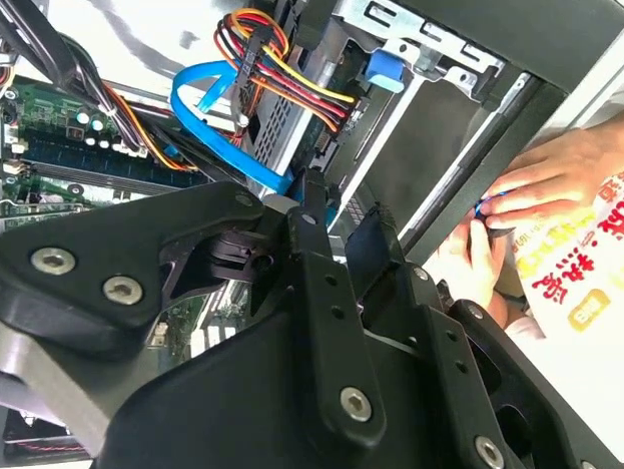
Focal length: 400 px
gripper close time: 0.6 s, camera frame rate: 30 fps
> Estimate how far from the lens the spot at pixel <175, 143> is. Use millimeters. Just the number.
262
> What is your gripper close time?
The gripper close time is 0.6 s.
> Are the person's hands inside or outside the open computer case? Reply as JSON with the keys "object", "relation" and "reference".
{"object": "person's hands", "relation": "outside", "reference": "open computer case"}
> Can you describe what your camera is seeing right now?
Your black gripper is over an open computer case with a green circuit board and colored cables inside, while a person's hands are visible off to the right.
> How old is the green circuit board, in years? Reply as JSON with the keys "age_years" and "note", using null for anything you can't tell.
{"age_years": null, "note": "The age of the circuit board can't be told from the photo."}
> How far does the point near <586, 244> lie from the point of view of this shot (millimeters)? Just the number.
608
